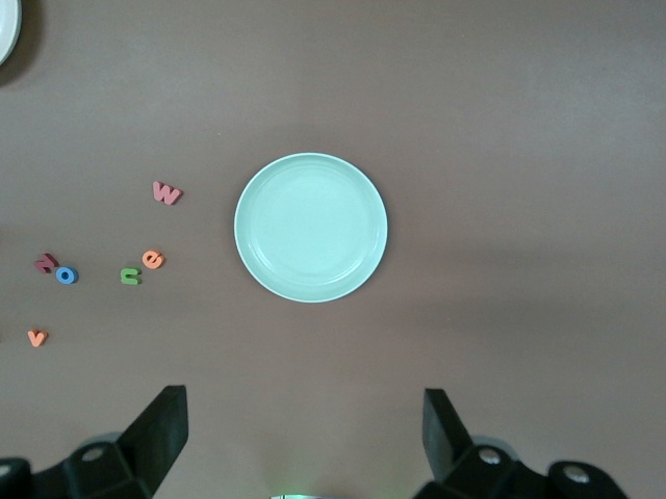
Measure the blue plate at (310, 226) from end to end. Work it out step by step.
True size ≈ 19.7 cm
Edges: (234, 227), (386, 227)
Size in pixels = 386 − 234 = 152 px
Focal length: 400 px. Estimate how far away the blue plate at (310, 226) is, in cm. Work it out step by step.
Depth = focal length × true size / size in pixels = 400 × 19.7 / 152 = 51.8 cm
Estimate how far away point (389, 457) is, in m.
0.635
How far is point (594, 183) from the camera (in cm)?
52.8
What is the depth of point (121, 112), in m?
0.516
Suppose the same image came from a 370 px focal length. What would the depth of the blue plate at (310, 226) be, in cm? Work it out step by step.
Depth = focal length × true size / size in pixels = 370 × 19.7 / 152 = 48.0 cm
